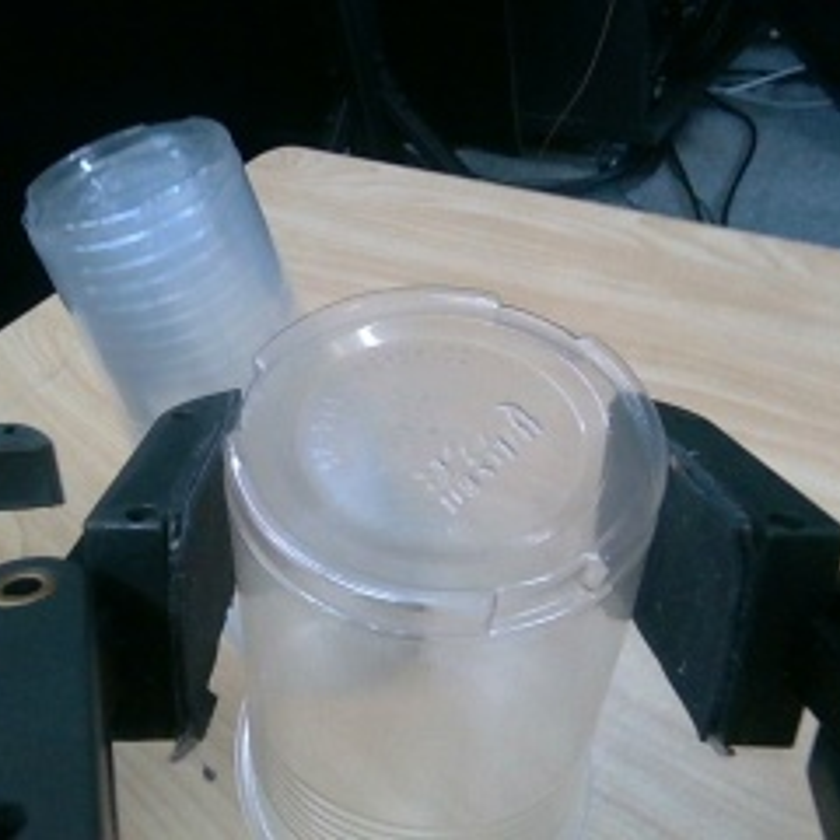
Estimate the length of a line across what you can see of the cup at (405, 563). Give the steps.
True size ≈ 4.4 cm
Edge pixels: (236, 563), (642, 563)
Size in the image = 642 − 236 = 406 px
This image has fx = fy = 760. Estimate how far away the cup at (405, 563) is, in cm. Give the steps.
Depth = focal length × true size / size in the image = 760 × 4.4 / 406 = 8.2 cm
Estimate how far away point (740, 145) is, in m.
1.58
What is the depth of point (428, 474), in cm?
8.5
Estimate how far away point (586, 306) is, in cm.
38.7
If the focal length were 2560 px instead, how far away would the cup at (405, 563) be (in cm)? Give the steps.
Depth = focal length × true size / size in the image = 2560 × 4.4 / 406 = 27.7 cm
